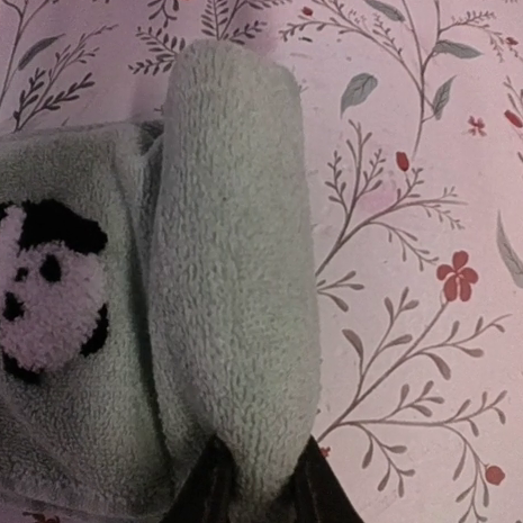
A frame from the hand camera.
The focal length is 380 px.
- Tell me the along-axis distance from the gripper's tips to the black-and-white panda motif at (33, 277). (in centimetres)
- 2.5 centimetres along the approach axis.
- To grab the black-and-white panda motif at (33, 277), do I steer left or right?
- The answer is left.
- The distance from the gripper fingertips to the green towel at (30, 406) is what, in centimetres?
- approx 6.9 centimetres
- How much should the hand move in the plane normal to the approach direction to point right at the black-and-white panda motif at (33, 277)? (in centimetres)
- It's 6.8 centimetres left and 3.8 centimetres up.
